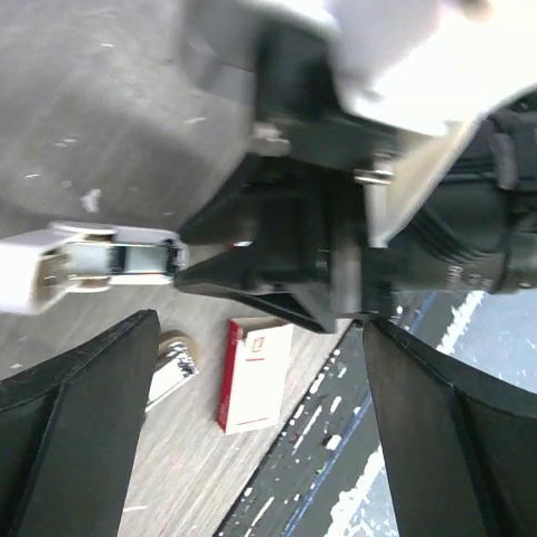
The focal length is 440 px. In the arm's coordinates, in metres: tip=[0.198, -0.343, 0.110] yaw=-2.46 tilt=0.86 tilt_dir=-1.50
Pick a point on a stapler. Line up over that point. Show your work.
Stapler: pixel (54, 263)
Where the gripper would land: (197, 288)
Error right in the image ≈ -0.057 m
Error up in the image ≈ 0.018 m
Image right, in the arm's axes = (cos(yaw), sin(yaw)) = (cos(-2.46), sin(-2.46)) = (-0.777, -0.630)
Image up, in the arm's axes = (-sin(yaw), cos(yaw)) = (0.630, -0.777)
Move = error right × image right + error up × image up = -0.057 × (-0.777, -0.630) + 0.018 × (0.630, -0.777) = (0.056, 0.022) m
Target = tip + move = (0.198, -0.343) + (0.056, 0.022) = (0.254, -0.321) m
Distance to move = √(0.056² + 0.022²) = 0.060 m
Lined up before the move (within 0.02 m)? 0.060 ≥ 0.02, so no
